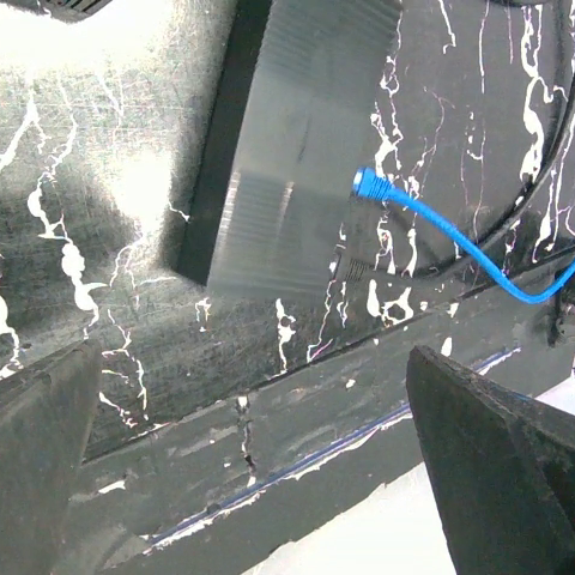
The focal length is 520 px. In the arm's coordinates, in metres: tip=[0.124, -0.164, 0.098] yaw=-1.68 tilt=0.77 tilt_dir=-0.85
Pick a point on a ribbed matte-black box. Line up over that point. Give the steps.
Ribbed matte-black box: at (289, 138)
Where the gripper would land: (138, 274)
Gap right in the image ~ 0.063 m
Gap up in the image ~ 0.056 m
Image right, in the arm's axes = (cos(yaw), sin(yaw)) = (cos(-1.68), sin(-1.68)) = (-0.109, -0.994)
Image up, in the arm's axes = (-sin(yaw), cos(yaw)) = (0.994, -0.109)
Move = gap right * image right + gap up * image up = 0.063 * (-0.109, -0.994) + 0.056 * (0.994, -0.109) = (0.049, -0.069) m
Goal = tip + move = (0.124, -0.164) + (0.049, -0.069) = (0.173, -0.233) m
Distance to move = sqrt(0.049**2 + (-0.069)**2) = 0.085 m
Lined up already (within 0.02 m)? 0.085 >= 0.02, so no
